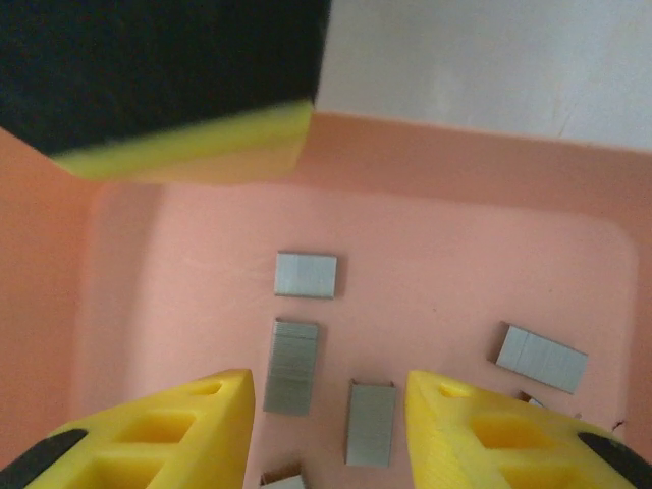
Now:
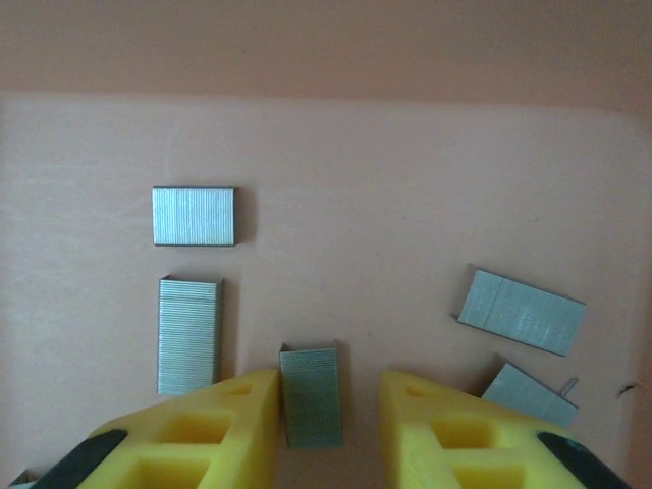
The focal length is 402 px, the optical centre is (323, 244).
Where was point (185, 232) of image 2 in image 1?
[298, 286]
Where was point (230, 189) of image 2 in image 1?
[334, 256]
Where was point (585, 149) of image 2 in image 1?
[583, 242]
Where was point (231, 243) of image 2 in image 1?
[331, 296]
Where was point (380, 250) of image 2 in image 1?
[437, 307]
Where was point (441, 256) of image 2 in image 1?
[481, 314]
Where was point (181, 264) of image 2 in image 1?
[287, 310]
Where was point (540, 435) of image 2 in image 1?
on the gripper
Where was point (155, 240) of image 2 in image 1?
[275, 291]
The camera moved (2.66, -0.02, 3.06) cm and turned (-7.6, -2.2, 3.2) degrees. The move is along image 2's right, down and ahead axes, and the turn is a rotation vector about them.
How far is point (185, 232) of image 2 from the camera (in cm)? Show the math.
Match in image 1: (298, 286)
Lens distortion: small
Corrected for the turn = (298, 286) rotated by (7.6, 2.2, -3.2) degrees = (314, 233)
Shift in x = 314 − 185 = 129 px
Pixels from centre = 314 − 323 = -9 px
Depth = (focal length × move right − pixels from centre × move ahead) ÷ shift = (402 × 2.66 − (-9) × 3.06) ÷ 129 = (1069.32 − (-27.54)) ÷ 129 = 1096.86 ÷ 129 = 8.5 cm
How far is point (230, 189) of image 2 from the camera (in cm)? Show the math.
Match in image 1: (334, 256)
Lens distortion: small
Corrected for the turn = (334, 256) rotated by (7.6, 2.2, -3.2) degrees = (349, 201)
Shift in x = 349 − 230 = 119 px
Pixels from centre = 349 − 323 = 26 px
Depth = (focal length × move right − pixels from centre × move ahead) ÷ shift = (402 × 2.66 − 26 × 3.06) ÷ 119 = (1069.32 − 79.56) ÷ 119 = 989.76 ÷ 119 = 8.3 cm
